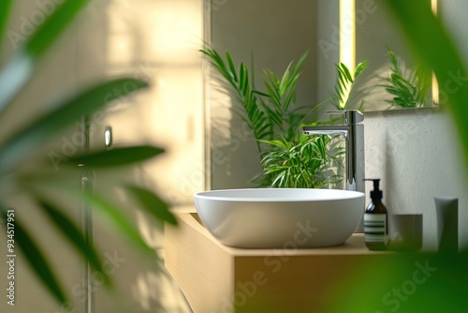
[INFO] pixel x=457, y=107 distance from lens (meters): 1.2
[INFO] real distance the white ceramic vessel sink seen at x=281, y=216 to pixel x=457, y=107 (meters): 1.4
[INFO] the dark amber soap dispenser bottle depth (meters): 2.7
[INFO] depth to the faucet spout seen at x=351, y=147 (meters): 3.1
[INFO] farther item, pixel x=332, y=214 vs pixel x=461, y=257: pixel x=332, y=214
